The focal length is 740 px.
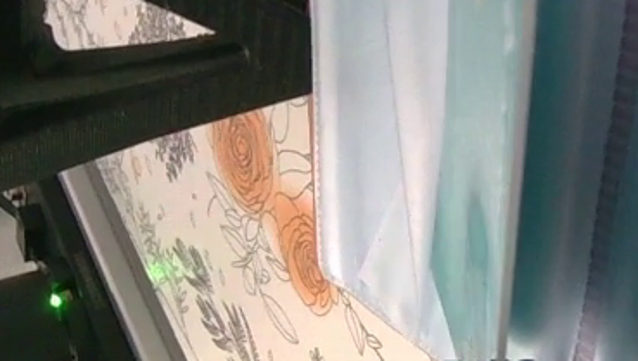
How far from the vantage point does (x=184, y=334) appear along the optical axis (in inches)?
11.96

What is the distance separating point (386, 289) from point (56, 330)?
0.859 feet

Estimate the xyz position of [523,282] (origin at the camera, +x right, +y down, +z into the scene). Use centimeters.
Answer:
(3.2, 1.6, 11.6)

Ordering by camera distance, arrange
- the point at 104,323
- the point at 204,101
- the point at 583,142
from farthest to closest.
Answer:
1. the point at 104,323
2. the point at 204,101
3. the point at 583,142

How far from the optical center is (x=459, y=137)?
114 mm

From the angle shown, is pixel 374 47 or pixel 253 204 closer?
pixel 374 47

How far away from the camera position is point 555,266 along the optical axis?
11.0 centimetres

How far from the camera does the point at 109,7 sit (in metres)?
0.295

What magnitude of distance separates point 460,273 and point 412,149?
0.023 m

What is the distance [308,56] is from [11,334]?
0.857 ft

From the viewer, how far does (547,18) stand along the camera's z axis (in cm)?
9.7

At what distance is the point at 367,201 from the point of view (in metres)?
0.144

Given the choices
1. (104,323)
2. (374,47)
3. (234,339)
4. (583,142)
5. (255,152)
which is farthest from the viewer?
(104,323)

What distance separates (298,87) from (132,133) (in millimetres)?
32

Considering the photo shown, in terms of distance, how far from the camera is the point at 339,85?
5.57 inches

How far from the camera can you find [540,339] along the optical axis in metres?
0.117

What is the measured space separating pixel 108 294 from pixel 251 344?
0.457ft

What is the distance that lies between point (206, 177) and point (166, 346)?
0.109 metres

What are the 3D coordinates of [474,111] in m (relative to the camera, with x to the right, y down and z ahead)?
(0.023, -0.010, 0.108)

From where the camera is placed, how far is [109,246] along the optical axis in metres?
0.354

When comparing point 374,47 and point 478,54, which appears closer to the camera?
point 478,54

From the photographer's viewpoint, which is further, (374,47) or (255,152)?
(255,152)

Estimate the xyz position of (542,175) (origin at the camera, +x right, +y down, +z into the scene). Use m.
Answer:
(0.033, -0.001, 0.107)
